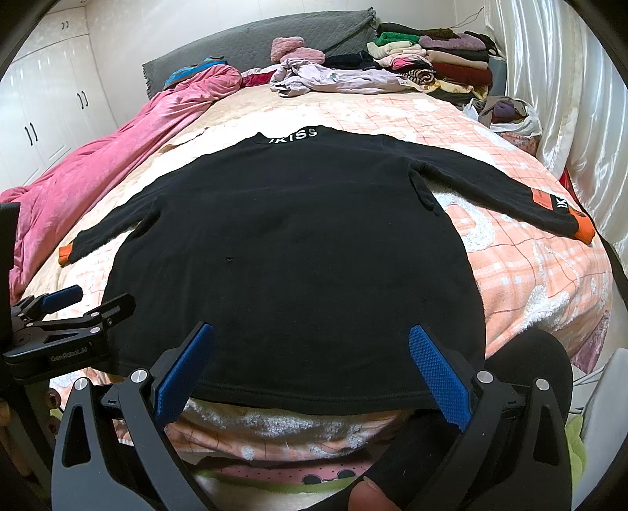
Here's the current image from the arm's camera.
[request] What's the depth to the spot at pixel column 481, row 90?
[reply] 112.0 cm
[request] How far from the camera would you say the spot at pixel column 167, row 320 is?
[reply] 19.6 cm
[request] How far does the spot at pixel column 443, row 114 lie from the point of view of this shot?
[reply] 51.7 cm
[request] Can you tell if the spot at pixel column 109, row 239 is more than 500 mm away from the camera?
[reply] no
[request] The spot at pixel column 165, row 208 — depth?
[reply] 31.6 cm
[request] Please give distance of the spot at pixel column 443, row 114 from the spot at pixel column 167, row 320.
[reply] 76.1 cm
